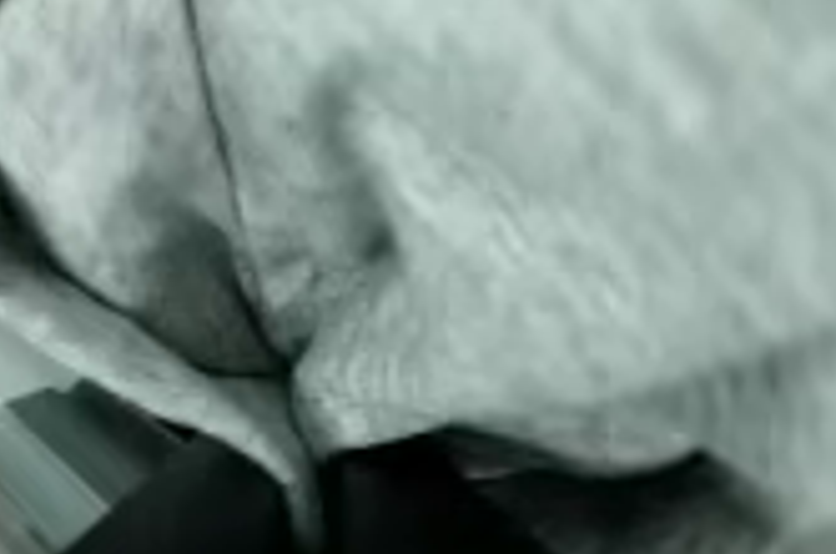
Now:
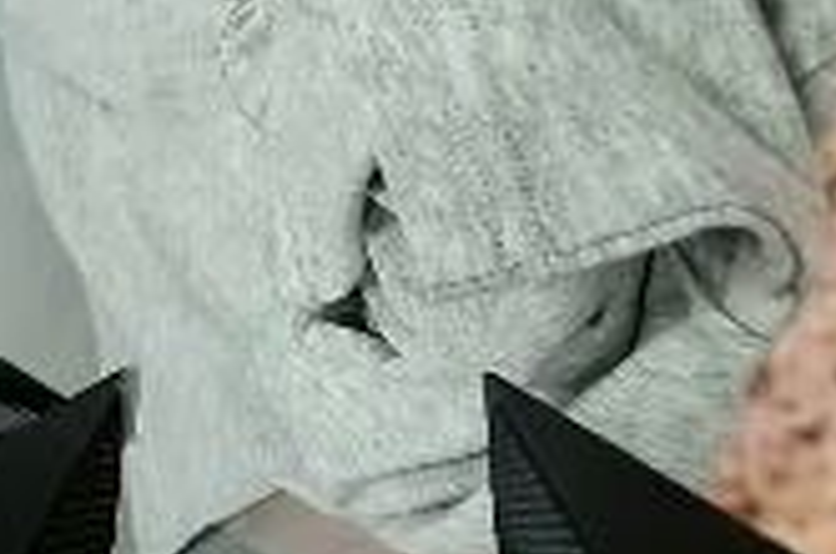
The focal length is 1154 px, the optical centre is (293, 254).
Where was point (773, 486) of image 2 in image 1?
out of view
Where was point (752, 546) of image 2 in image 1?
on the gripper
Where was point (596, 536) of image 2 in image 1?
on the gripper
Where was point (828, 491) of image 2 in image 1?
out of view
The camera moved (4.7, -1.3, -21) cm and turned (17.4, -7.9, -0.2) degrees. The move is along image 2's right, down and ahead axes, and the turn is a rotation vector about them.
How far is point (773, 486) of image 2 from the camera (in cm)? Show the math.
Same point in image 1: out of view, so can't triangulate
Depth by eye ≈ 21.3 cm
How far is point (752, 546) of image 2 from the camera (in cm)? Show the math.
Same point in image 1: it moves with the camera, so can't triangulate
Depth by eye ≈ 7.9 cm
